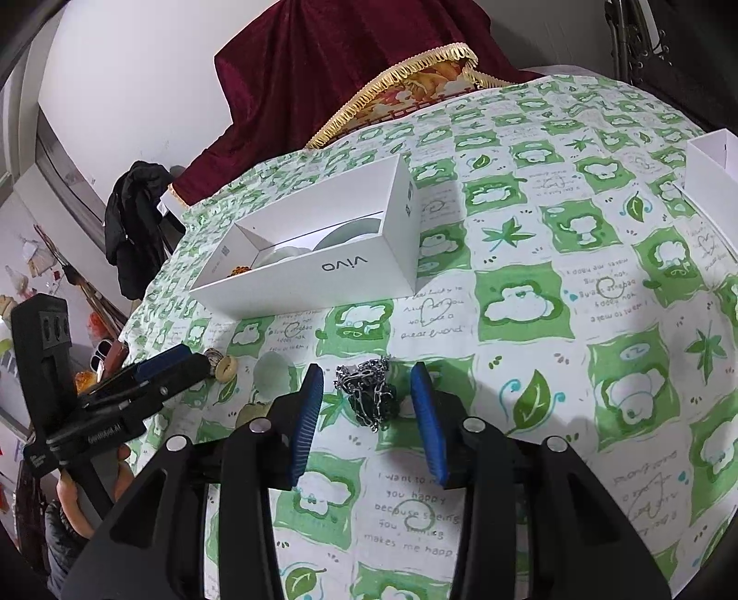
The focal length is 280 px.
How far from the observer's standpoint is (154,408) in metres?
0.123

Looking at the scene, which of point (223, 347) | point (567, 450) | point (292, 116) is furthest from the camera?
point (292, 116)

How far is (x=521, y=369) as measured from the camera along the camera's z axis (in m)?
0.103

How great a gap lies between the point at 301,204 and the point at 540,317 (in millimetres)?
205

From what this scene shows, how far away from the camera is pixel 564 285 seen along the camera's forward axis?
0.113m

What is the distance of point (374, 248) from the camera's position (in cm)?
13.5

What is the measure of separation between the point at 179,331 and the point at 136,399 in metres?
0.185

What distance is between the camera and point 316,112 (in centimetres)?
41.7

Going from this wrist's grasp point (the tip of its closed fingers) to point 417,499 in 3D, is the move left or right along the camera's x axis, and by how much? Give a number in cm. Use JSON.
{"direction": "right", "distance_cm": 1.8}

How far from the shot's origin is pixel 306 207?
0.235 metres

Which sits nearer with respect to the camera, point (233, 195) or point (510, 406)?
point (510, 406)

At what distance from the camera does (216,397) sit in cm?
18.0

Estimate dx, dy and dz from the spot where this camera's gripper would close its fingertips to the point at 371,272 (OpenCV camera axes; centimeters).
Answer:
(0.1, -5.2, 1.9)

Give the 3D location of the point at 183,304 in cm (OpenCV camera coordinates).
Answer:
(-24.0, 0.3, 31.4)

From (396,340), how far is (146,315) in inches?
18.44

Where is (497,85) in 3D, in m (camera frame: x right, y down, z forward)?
(0.211, -0.350, 0.322)

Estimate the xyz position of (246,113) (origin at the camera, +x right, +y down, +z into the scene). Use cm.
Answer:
(-21.8, -34.2, 39.6)

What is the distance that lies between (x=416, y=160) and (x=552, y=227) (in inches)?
6.47

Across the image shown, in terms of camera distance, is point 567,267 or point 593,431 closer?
point 593,431

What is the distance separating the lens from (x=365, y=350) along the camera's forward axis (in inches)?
5.88

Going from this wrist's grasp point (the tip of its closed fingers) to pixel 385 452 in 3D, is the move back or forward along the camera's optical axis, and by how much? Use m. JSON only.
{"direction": "back", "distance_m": 0.020}

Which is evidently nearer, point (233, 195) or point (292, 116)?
point (292, 116)

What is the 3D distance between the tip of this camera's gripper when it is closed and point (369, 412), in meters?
0.016

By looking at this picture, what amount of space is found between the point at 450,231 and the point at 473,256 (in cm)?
3.0

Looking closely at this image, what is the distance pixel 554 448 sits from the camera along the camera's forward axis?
59 millimetres

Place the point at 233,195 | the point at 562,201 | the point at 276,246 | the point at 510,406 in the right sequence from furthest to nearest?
1. the point at 233,195
2. the point at 276,246
3. the point at 562,201
4. the point at 510,406

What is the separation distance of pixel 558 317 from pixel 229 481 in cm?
13.6
